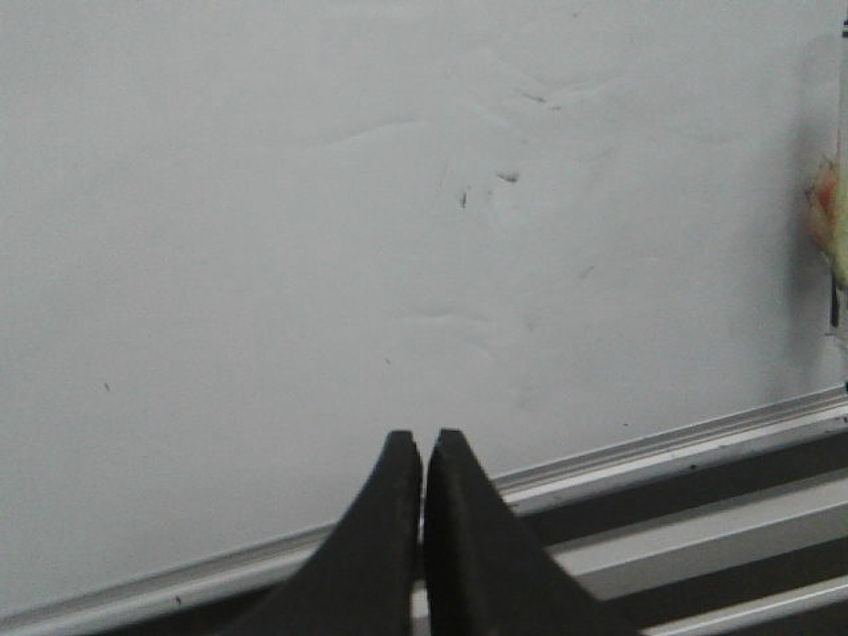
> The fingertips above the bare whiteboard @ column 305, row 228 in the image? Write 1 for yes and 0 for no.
0
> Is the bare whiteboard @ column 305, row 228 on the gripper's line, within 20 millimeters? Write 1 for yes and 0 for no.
0
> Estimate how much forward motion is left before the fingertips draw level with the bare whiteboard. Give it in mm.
134 millimeters
